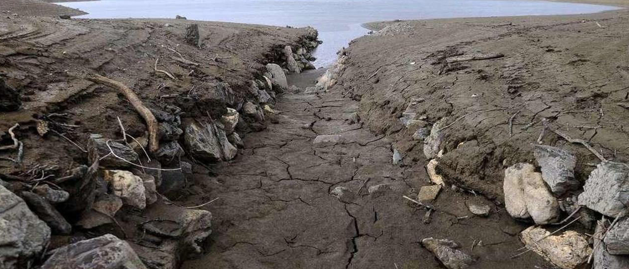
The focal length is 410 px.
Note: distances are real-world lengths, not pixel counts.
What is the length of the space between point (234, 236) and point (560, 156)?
9.88ft

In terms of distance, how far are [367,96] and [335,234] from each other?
14.9ft

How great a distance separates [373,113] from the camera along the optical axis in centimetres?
703

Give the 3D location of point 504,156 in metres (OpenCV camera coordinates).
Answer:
(1.92, 0.23, 4.10)

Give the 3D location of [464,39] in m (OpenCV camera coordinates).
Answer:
(3.43, -2.17, 9.29)

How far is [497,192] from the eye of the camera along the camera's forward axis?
396 cm

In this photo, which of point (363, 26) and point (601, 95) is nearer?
point (601, 95)

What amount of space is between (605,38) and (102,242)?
24.4 ft

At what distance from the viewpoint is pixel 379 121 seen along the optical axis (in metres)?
6.64

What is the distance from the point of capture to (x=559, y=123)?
4.20m

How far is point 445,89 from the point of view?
623 cm

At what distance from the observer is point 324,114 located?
7.74 m

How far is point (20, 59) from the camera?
4.85m

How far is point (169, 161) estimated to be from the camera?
4.46m

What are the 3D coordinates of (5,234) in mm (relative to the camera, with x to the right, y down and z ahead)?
(-1737, 561, 2285)

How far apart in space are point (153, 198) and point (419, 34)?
34.3ft

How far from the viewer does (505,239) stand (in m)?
3.54

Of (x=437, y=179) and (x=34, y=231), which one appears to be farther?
(x=437, y=179)

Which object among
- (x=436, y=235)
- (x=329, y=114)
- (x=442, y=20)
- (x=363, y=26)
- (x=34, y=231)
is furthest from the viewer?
(x=363, y=26)

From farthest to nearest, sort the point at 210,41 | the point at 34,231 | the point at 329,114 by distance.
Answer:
the point at 210,41 → the point at 329,114 → the point at 34,231

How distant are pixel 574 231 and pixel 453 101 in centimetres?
274

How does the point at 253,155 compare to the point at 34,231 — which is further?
the point at 253,155

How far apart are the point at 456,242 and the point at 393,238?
0.55 metres
